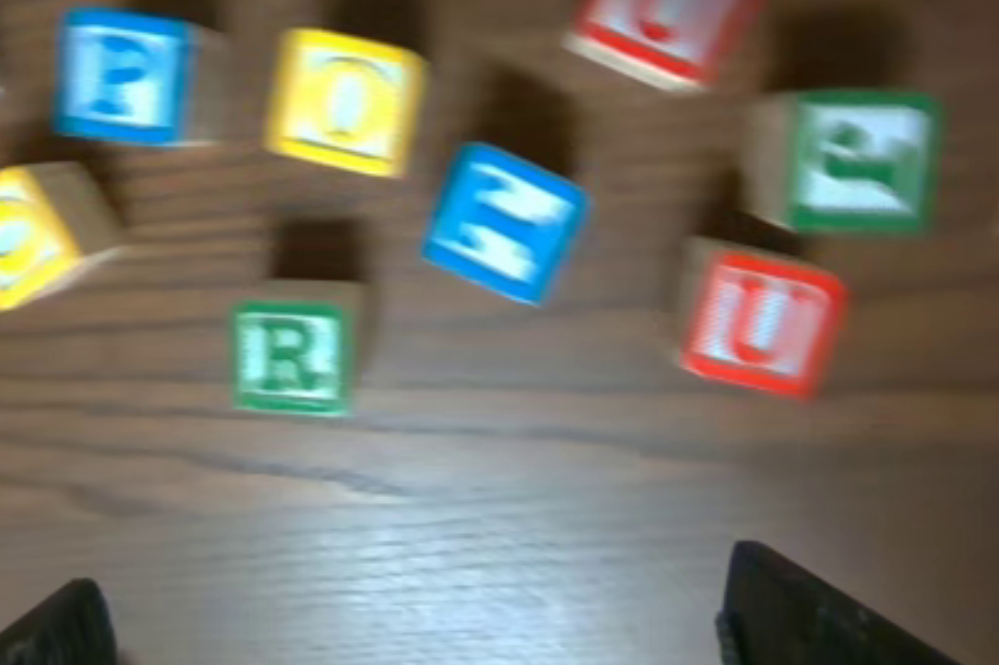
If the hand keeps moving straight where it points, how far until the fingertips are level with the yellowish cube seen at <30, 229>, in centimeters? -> about 13.0 cm
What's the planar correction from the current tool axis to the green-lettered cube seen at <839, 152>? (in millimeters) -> 99 mm to the right; 34 mm up
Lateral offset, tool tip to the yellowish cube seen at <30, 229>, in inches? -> 3.8 in to the left
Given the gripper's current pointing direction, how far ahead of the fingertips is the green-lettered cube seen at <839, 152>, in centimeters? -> about 10.9 cm
